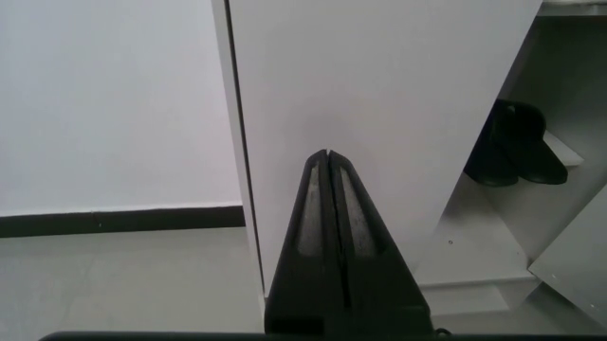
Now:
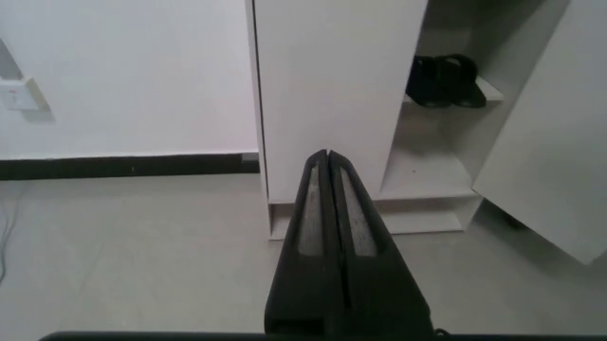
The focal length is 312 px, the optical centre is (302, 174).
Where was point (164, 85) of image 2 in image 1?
[129, 132]
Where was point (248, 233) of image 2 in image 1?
[237, 317]
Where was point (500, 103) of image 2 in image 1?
[576, 168]
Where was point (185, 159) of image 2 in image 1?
[162, 214]
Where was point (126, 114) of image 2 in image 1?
[84, 165]
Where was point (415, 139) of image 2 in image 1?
hidden
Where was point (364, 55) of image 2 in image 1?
[405, 132]
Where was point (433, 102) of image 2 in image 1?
[495, 180]
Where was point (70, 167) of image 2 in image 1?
[21, 224]
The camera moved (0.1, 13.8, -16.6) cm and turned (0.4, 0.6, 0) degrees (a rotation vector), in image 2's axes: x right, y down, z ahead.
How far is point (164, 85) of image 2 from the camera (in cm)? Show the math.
In image 1: (129, 132)
Lens distortion: small
With the camera's turn undone = (129, 132) rotated by (-0.4, -0.6, 0) degrees = (125, 134)
Disparity in y = 134 − 85 = 49 px
Pixels from centre = 134 − 174 = -40 px
Depth = (focal length × move down − pixels from centre × move ahead) / disparity = (312 × 13.8 − (-40) × (-16.6)) / 49 = (4305.6 − 664) / 49 = 3641.6 / 49 = 74.3 cm
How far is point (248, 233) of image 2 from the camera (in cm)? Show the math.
In image 1: (237, 317)
Lens distortion: small
With the camera's turn undone = (237, 317) rotated by (-0.4, -0.6, 0) degrees = (233, 320)
Disparity in y = 320 − 233 = 87 px
Pixels from centre = 320 − 174 = 146 px
Depth = (focal length × move down − pixels from centre × move ahead) / disparity = (312 × 13.8 − 146 × (-16.6)) / 87 = (4305.6 − (-2423.6)) / 87 = 6729.2 / 87 = 77.3 cm
